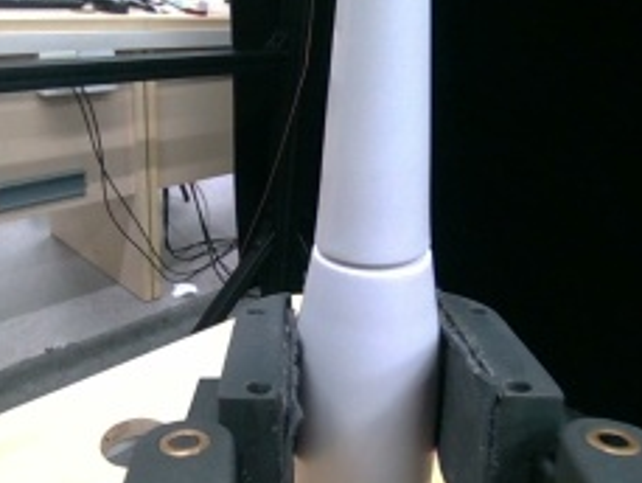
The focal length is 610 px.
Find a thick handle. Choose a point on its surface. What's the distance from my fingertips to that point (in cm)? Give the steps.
Where the fingertips would meet: at (349, 352), depth ≈ 11.4 cm
Thick handle: at (374, 439), depth ≈ 9.4 cm
Ahead = object depth - fingertip depth = 9.4 - 11.4 = -2.0 cm
Right of the fingertips ≈ 0.2 cm
Down from the fingertips ≈ 1.2 cm
Distance = sqrt(ahead^2 + right^2 + down^2) = sqrt((-2.0)^2 + 0.2^2 + 1.2^2) = 2.3 cm
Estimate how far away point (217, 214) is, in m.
2.085
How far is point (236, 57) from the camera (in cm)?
130.0
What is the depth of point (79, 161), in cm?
140.7
